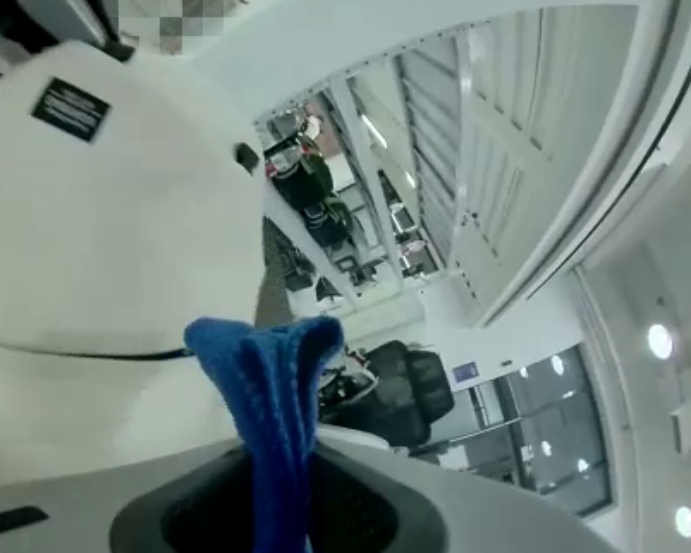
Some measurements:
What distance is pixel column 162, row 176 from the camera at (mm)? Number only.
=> 153
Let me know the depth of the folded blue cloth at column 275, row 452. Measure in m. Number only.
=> 0.075
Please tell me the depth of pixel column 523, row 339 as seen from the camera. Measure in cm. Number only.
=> 477.5
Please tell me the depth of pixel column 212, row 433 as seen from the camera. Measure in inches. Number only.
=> 6.8
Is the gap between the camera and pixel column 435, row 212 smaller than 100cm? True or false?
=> false
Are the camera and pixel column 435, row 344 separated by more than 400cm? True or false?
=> true
